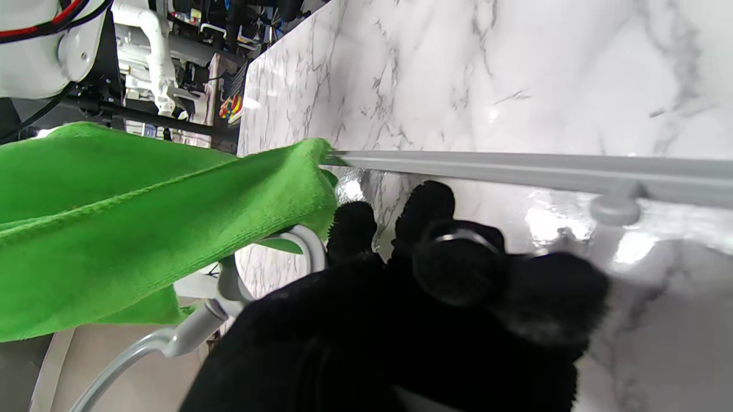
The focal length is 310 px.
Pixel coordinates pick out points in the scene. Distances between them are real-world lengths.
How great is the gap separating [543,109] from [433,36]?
110 millimetres

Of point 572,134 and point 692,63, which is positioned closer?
point 692,63

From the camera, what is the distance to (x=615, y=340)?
0.12m

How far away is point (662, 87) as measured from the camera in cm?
11.7

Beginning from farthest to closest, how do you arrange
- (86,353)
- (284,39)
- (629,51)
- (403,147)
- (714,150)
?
(86,353) → (284,39) → (403,147) → (629,51) → (714,150)

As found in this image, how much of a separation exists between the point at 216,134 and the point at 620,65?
121.8 cm

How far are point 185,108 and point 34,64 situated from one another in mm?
1287

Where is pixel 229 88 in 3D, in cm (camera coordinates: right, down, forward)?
(-49.1, -48.9, 117.4)

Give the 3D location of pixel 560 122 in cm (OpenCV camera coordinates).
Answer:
(9.6, -4.6, 14.8)

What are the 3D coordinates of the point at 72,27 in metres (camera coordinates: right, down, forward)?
(-0.243, -0.162, 0.259)

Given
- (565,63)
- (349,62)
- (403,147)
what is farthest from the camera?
(349,62)

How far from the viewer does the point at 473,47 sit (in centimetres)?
19.4

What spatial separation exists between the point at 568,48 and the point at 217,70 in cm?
146.9

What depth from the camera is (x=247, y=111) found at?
28.18 inches

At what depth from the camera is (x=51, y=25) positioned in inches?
9.68

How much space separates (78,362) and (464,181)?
794mm

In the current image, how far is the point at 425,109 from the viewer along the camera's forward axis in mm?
226

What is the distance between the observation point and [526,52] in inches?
6.47

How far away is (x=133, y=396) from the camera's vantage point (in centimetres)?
58.6

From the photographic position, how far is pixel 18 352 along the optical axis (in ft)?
1.89

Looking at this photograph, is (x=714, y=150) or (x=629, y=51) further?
(x=629, y=51)

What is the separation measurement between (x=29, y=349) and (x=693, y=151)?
0.93 m

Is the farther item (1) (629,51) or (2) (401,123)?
(2) (401,123)
